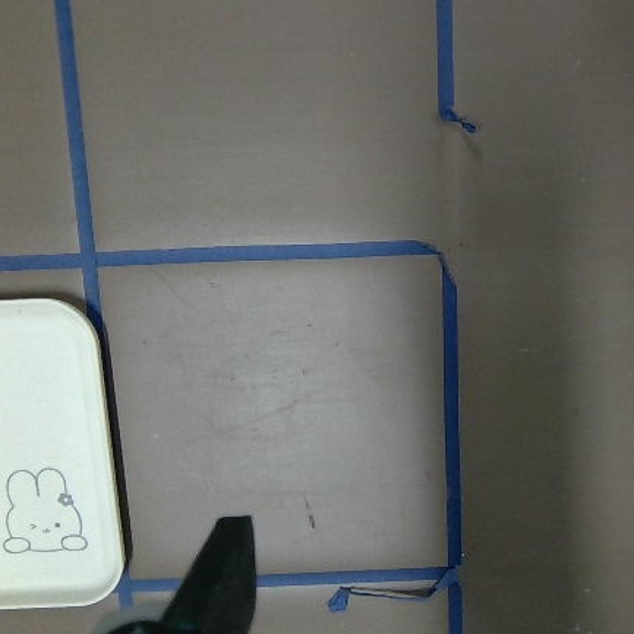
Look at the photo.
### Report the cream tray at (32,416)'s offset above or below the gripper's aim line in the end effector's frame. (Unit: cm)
Down 6.7 cm

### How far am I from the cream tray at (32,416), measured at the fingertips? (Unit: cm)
Approximately 41.4 cm

